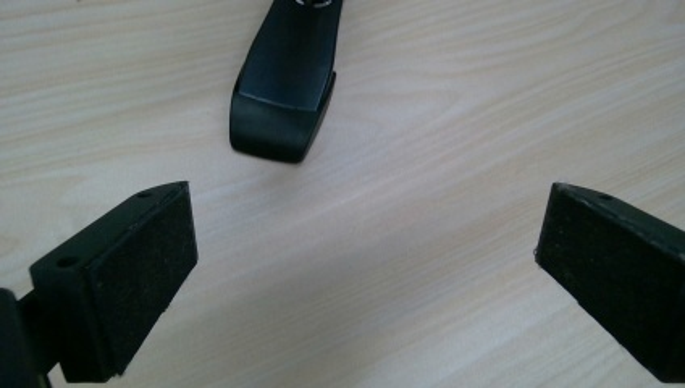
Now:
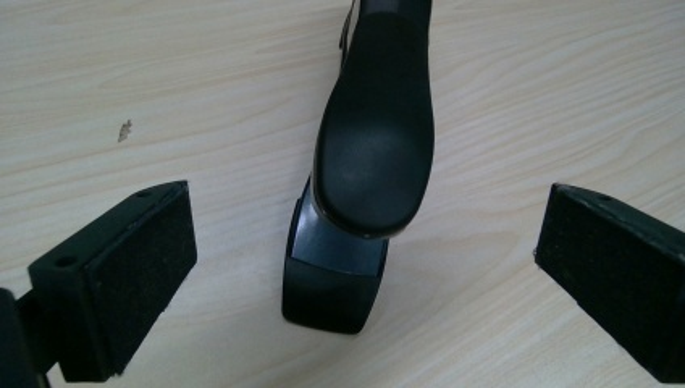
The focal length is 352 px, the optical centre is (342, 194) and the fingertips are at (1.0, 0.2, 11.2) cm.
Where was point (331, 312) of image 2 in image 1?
[274, 142]
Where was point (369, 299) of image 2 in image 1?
[308, 132]
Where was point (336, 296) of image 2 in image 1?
[278, 128]
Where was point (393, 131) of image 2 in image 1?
out of view
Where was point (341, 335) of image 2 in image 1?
[283, 164]
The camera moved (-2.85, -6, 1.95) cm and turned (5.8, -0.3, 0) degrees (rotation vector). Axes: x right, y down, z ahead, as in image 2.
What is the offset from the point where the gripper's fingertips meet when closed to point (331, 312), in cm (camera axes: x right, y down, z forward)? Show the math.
Match in image 1: (274, 142)
Lens distortion: small
With the camera's turn undone = (274, 142) rotated by (-5.8, 0.3, 0) degrees = (277, 178)
Disparity in y = 178 − 312 = -134 px
Pixels from centre = 178 − 194 = -16 px
Depth = (focal length × move down − pixels from centre × move ahead) / disparity = (352 × (-6) − (-16) × 1.95) / (-134) = (-2112 − (-31.2)) / (-134) = -2080.8 / (-134) = 15.5 cm
Right of the camera = (x − centre x) × depth / focal length = (331 − 342) × 15.5 / 352 = -0.5 cm
Down from the camera = (y − centre y) × depth / focal length = (312 − 194) × 15.5 / 352 = 5.2 cm
From the fingertips = (right, down, depth) − fingertips = (-0.5, 5.2, 15.5) − (1.0, 0.2, 11.2) = (-1.5, 5.0, 4.3) cm
Is that point where the fingertips would close? no
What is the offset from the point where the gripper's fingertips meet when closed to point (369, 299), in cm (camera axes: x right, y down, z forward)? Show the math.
Match in image 1: (308, 132)
Lens distortion: small
With the camera's turn undone = (308, 132) rotated by (-5.8, 0.3, 0) degrees = (310, 168)
Disparity in y = 168 − 299 = -131 px
Pixels from centre = 168 − 194 = -26 px
Depth = (focal length × move down − pixels from centre × move ahead) / disparity = (352 × (-6) − (-26) × 1.95) / (-131) = (-2112 − (-50.7)) / (-131) = -2061.3 / (-131) = 15.7 cm
Right of the camera = (x − centre x) × depth / focal length = (369 − 342) × 15.7 / 352 = 1.2 cm
Down from the camera = (y − centre y) × depth / focal length = (299 − 194) × 15.7 / 352 = 4.7 cm
From the fingertips = (right, down, depth) − fingertips = (1.2, 4.7, 15.7) − (1.0, 0.2, 11.2) = (0.2, 4.5, 4.5) cm
Is that point where the fingertips would close? no
